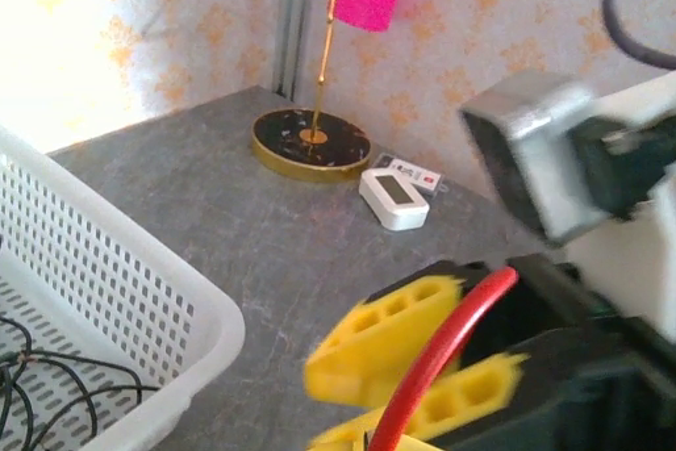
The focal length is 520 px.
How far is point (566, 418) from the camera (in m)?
0.13
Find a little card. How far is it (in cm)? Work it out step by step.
Location: (410, 172)
Opposite edges: (374, 161), (438, 186)
Size in the image = sqrt((438 - 374)**2 + (186 - 161)**2) = 69 px
Real size ~ 8.7 cm
Depth = focal length * real size / size in the image = 520 * 8.7 / 69 = 65.6 cm
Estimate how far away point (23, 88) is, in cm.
50.7
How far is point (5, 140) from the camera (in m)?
0.38
